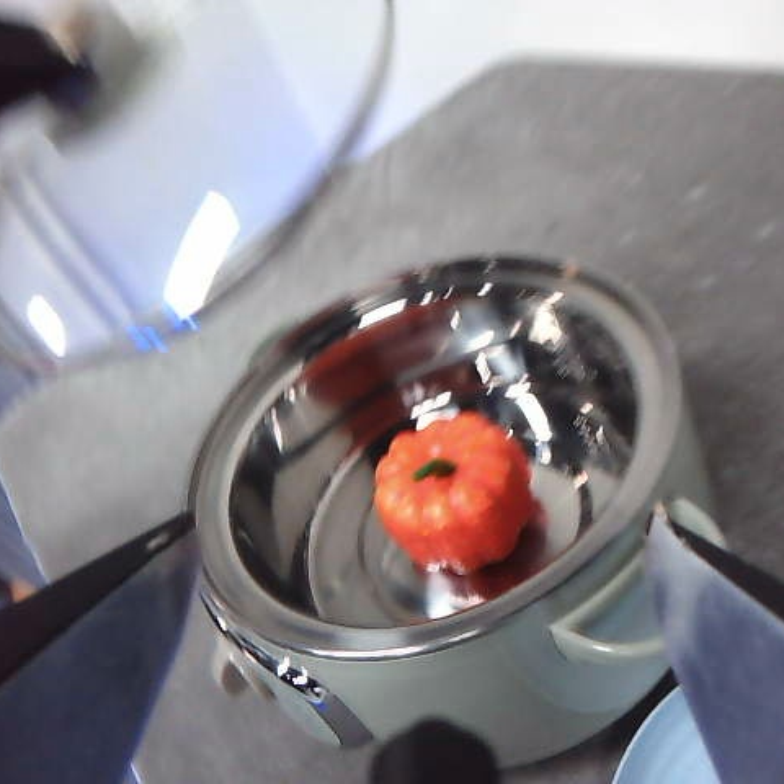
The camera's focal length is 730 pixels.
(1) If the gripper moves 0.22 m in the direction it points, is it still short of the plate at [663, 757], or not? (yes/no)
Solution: no
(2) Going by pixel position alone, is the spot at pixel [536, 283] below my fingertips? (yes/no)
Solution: no
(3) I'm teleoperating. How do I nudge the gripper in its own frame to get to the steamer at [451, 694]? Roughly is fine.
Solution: right 0.01 m / down 0.13 m / forward 0.10 m
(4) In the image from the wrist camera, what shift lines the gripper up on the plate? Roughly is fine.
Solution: right 0.11 m / down 0.19 m
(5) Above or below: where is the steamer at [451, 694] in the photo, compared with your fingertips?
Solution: below
